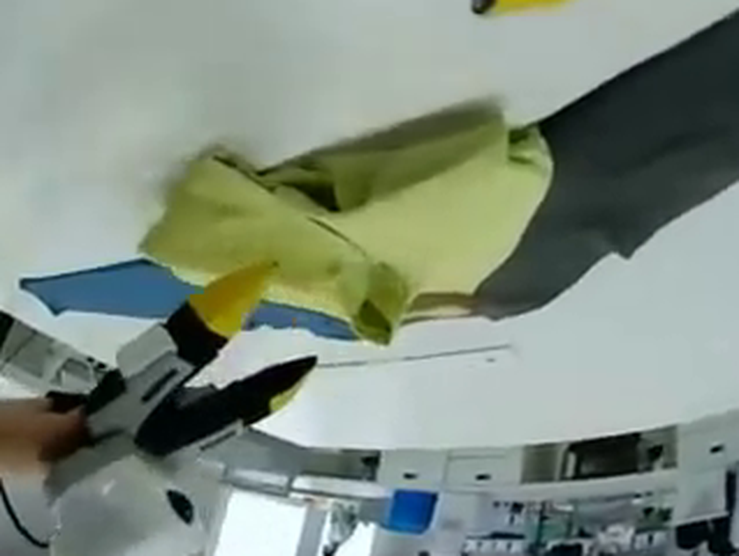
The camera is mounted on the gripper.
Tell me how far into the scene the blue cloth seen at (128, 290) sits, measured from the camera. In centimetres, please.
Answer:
48.8 cm
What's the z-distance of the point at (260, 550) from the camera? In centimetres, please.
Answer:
568.4 cm
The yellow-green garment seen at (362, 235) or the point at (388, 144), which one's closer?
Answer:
The point at (388, 144)
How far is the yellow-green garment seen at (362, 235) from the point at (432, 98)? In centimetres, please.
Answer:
11.2 cm
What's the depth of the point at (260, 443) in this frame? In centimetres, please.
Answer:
276.5 cm
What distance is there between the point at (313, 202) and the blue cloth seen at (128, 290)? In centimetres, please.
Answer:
30.8 cm
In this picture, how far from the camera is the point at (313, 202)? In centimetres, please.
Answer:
28.9 cm
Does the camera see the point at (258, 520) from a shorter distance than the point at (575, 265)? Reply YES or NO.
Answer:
NO
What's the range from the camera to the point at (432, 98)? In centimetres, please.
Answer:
23.2 cm
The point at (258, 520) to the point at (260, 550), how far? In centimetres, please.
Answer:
48.8 cm
